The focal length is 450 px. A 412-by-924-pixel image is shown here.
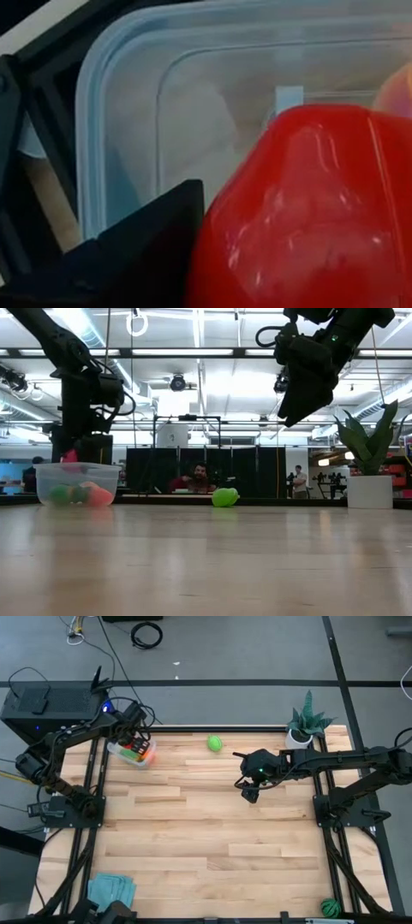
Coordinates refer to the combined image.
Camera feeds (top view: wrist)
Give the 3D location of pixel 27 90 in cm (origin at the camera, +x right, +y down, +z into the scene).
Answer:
(-7.9, -2.9, 21.8)

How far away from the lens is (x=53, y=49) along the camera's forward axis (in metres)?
0.211

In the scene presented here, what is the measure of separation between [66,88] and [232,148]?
3.08 inches

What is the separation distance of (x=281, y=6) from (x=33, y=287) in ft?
0.235

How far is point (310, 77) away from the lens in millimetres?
180

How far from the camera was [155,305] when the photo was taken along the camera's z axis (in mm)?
80

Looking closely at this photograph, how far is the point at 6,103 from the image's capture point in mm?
219

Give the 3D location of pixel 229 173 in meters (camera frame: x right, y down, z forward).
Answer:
(0.011, 0.008, 0.202)

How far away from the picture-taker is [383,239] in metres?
0.068

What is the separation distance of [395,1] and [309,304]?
0.213 ft

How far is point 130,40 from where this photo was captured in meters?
0.117

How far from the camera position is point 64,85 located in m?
0.211

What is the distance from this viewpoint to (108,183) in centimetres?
13.1

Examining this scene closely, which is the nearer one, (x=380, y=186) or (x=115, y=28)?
(x=380, y=186)

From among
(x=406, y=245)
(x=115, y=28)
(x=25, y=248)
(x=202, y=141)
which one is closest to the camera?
(x=406, y=245)

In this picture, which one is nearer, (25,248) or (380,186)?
(380,186)

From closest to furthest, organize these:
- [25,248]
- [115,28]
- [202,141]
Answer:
[115,28], [202,141], [25,248]

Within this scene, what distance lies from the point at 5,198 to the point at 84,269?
17.9cm

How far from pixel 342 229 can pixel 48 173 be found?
198mm

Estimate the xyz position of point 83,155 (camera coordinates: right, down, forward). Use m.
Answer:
(-0.032, 0.000, 0.127)

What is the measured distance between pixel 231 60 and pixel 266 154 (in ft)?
0.392

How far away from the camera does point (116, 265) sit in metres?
0.069

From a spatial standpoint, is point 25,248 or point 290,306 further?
point 25,248
